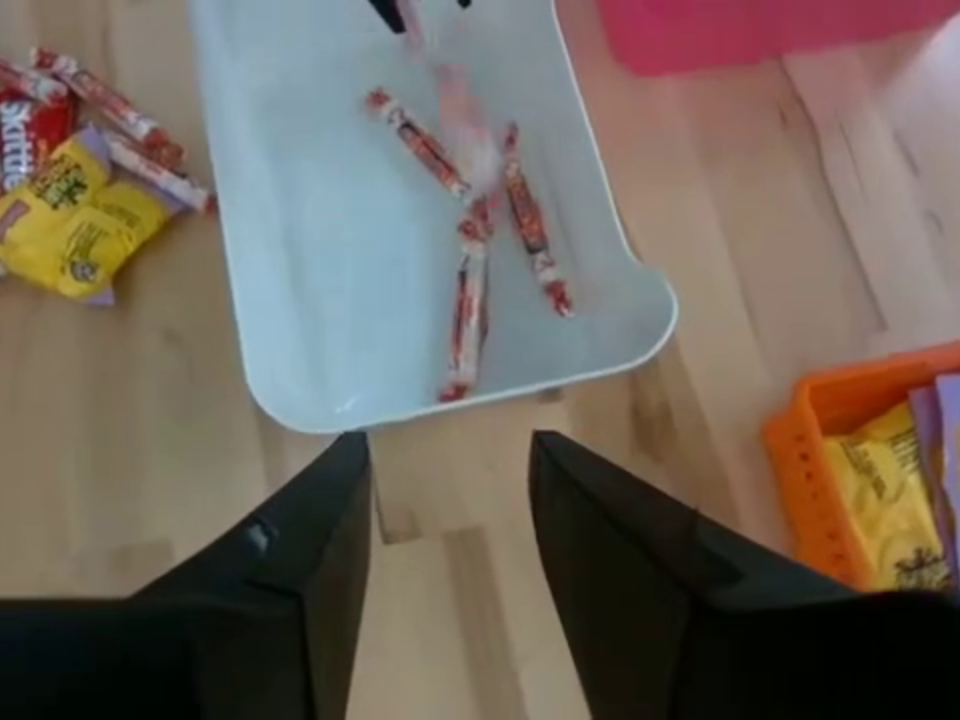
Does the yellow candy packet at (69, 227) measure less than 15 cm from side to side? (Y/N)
Y
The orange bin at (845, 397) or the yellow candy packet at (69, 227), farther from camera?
Of the orange bin at (845, 397) and the yellow candy packet at (69, 227), the one farther from the camera is the yellow candy packet.
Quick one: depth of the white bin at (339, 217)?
The distance from the camera to the white bin at (339, 217) is 29.6 cm.
